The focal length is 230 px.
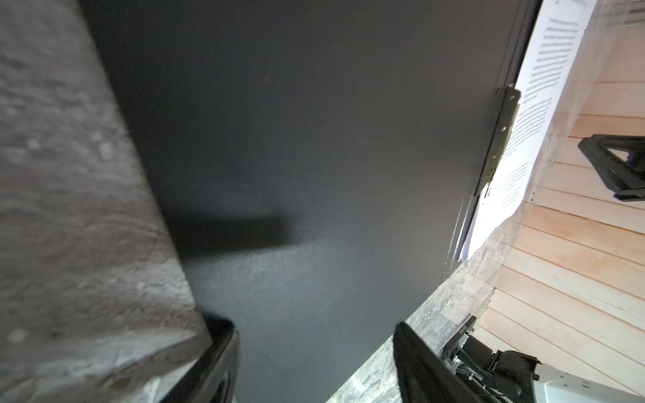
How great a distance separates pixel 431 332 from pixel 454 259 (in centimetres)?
14.6

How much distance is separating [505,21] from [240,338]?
23.1cm

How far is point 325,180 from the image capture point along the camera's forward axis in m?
0.10

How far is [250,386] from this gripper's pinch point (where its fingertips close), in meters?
0.05

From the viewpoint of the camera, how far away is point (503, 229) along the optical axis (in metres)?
0.44

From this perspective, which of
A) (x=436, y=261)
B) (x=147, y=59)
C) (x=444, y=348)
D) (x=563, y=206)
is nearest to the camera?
(x=147, y=59)

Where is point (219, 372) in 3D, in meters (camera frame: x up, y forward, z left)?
(-0.051, 0.075, 0.032)

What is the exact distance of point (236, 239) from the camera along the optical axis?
8.1 centimetres

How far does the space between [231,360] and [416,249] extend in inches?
5.97

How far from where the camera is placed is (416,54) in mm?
102

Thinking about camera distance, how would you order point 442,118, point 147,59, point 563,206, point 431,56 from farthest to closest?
1. point 563,206
2. point 442,118
3. point 431,56
4. point 147,59

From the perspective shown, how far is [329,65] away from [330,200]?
0.05 metres

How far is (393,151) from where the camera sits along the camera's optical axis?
0.12m

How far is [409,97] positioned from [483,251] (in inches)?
15.43

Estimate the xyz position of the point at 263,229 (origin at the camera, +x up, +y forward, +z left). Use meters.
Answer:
(-0.008, 0.086, 0.020)

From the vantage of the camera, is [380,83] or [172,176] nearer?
[172,176]

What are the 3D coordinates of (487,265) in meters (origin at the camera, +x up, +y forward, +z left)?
(-0.116, 0.476, -0.363)

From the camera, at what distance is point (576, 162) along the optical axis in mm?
617

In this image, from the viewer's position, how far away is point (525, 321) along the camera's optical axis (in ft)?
2.34

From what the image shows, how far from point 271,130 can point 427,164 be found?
0.365 ft

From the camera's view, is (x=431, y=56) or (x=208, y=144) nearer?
(x=208, y=144)

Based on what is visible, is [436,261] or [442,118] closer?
[442,118]

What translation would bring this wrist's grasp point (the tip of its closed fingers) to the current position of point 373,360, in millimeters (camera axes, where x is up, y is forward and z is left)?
(-92, 130, -57)

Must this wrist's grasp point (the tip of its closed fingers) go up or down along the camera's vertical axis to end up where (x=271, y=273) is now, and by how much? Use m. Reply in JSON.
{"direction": "up", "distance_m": 0.024}

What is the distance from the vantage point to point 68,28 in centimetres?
4.3

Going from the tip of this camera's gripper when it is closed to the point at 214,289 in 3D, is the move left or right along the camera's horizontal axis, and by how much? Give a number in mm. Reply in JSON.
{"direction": "left", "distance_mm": 36}

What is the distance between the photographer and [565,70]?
29.6cm
